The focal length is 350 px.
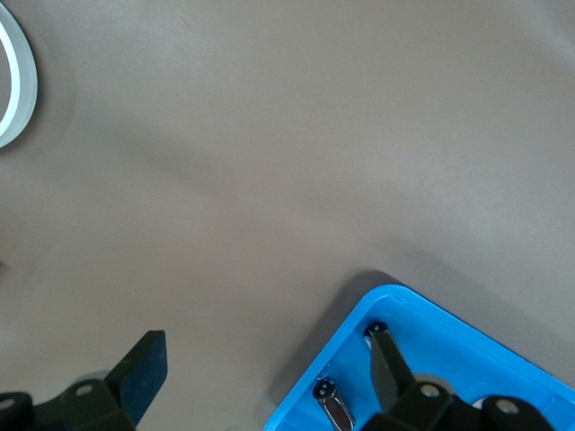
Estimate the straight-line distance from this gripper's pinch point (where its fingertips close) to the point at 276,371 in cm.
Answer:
29.2

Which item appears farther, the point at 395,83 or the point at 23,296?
the point at 23,296

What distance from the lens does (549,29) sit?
0.330 meters

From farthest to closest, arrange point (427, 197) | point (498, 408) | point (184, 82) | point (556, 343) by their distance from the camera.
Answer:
point (556, 343)
point (427, 197)
point (184, 82)
point (498, 408)

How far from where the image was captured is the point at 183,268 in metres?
0.389

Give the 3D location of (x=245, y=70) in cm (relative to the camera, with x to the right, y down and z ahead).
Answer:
(-4.3, -14.4, 33.6)

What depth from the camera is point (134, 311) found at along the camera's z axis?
40.3 cm

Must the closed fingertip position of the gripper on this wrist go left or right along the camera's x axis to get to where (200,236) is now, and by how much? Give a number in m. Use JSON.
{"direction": "left", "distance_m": 0.087}

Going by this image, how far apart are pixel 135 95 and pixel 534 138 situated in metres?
0.407

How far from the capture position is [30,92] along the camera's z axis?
0.329m

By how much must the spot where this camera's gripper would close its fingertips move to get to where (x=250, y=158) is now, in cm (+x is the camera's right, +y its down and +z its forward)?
(-3.1, -12.5, 19.4)

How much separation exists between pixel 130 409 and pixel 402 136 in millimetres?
326

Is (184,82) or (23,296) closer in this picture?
(184,82)

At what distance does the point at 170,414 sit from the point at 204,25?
454mm

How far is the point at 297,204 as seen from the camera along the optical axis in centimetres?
37.2

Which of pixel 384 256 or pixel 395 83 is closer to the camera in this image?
pixel 395 83

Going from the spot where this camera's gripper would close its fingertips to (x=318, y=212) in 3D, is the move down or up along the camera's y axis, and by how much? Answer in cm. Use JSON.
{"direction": "up", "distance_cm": 7.0}

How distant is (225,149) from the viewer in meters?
0.356

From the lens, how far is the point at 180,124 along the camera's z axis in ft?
1.143

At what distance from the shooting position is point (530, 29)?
330 mm

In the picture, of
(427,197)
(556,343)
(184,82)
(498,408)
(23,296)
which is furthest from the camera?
(556,343)

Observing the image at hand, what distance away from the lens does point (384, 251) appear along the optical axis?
1.271ft

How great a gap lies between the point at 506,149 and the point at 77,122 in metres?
0.439

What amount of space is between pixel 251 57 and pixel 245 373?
36.0cm

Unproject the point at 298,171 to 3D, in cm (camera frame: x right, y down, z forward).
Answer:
(0.9, -4.9, 36.3)

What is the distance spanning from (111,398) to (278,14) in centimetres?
33.3

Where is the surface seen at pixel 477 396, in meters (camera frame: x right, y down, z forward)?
(0.238, 0.225, 0.438)
